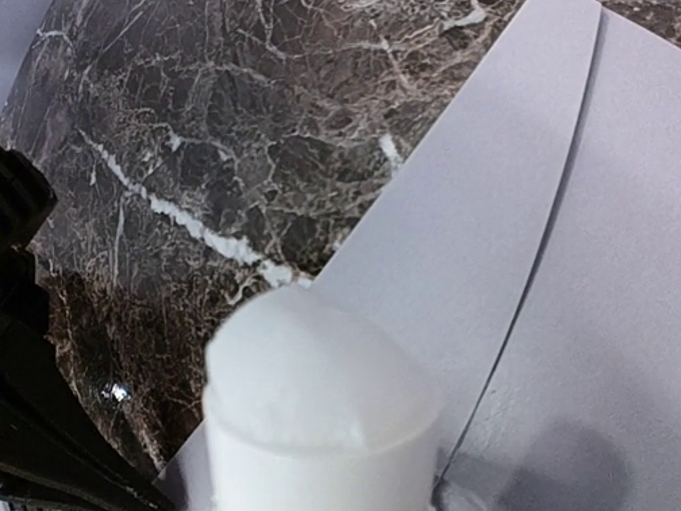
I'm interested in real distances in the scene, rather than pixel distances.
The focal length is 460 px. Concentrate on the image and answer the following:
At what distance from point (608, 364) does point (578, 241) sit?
0.025 meters

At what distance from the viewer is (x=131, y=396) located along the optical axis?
16.0 cm

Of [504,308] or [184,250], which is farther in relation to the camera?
[184,250]

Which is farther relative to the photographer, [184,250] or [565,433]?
[184,250]

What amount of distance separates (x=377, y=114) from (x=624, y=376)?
8.5 cm

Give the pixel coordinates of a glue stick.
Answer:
[320,438]

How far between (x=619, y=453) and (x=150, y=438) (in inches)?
5.81

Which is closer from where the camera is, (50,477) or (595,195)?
(595,195)

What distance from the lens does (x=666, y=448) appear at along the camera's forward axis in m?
0.068

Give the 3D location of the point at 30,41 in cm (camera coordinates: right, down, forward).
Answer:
(-32.7, -22.4, 37.6)

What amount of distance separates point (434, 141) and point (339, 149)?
27mm

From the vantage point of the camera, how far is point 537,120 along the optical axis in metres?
0.092

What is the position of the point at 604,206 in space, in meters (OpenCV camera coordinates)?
(0.053, -0.009, 0.082)

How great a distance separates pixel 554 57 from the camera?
9.0 centimetres

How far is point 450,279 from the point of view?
9.9cm

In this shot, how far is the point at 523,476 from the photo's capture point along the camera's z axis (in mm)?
83

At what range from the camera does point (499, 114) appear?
0.097m

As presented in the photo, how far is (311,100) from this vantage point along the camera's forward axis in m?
0.129
